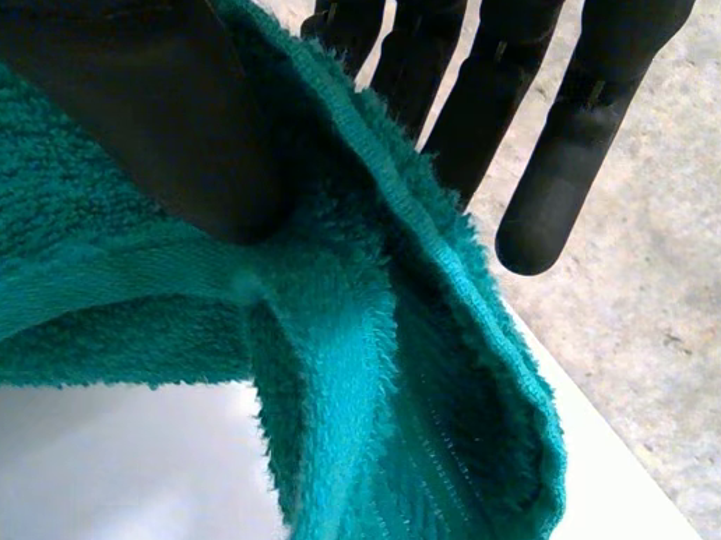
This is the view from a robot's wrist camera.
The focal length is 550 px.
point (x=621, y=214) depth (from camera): 0.542 m
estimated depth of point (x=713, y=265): 0.519 m
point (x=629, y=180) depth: 0.533 m
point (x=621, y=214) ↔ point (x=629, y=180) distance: 0.033 m
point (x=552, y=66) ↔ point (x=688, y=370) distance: 0.330 m
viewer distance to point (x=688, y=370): 0.545 m
